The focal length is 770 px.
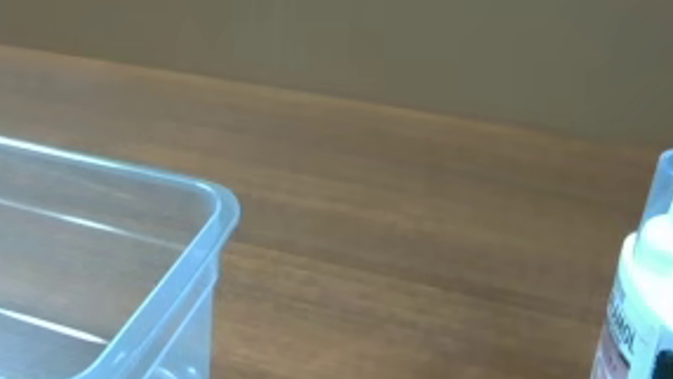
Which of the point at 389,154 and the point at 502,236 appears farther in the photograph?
the point at 389,154

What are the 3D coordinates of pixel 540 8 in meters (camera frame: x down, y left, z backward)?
(-0.139, -0.155, -0.578)

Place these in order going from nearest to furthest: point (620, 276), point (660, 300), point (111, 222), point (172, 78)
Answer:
point (660, 300)
point (620, 276)
point (111, 222)
point (172, 78)

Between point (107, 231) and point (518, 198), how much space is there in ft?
0.966

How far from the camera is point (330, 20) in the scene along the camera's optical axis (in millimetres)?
624

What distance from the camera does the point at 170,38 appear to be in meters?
0.669

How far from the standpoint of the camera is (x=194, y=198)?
0.305 metres

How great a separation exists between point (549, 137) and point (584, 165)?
0.049 meters

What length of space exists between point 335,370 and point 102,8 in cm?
44.3

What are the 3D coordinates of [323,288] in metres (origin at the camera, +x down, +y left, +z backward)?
(0.053, 0.008, -0.428)

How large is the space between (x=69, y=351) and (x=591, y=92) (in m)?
0.430

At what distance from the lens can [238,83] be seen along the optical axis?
671mm

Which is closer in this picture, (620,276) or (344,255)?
(620,276)

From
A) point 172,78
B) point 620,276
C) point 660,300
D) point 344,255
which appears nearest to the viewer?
point 660,300

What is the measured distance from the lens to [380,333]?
39.8 cm

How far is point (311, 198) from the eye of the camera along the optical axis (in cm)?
50.6

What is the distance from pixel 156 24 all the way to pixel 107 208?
380 millimetres

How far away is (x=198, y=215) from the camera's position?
30.7 centimetres

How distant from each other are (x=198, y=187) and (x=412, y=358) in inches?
5.83

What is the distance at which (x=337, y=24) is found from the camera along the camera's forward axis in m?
0.624

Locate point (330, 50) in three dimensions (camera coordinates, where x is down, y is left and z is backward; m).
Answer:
(-0.117, 0.005, -0.637)

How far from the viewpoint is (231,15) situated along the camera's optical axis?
25.37 inches

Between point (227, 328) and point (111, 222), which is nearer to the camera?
point (111, 222)
